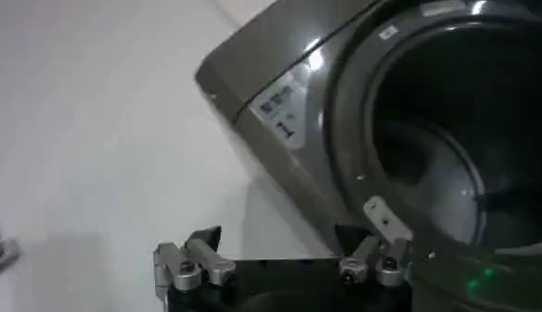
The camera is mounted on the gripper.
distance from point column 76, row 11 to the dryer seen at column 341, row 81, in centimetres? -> 191.3
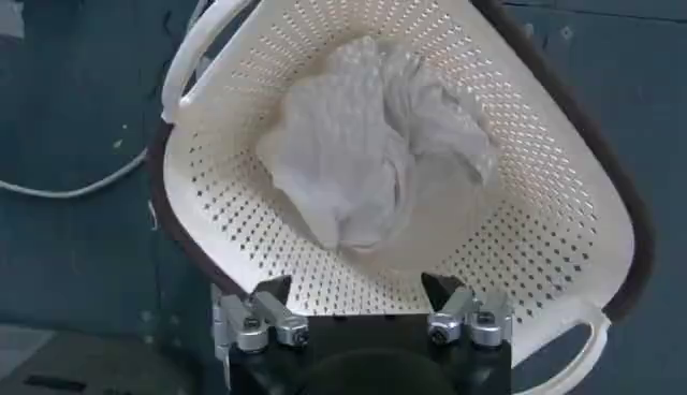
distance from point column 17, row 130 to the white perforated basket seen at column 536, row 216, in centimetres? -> 70.0
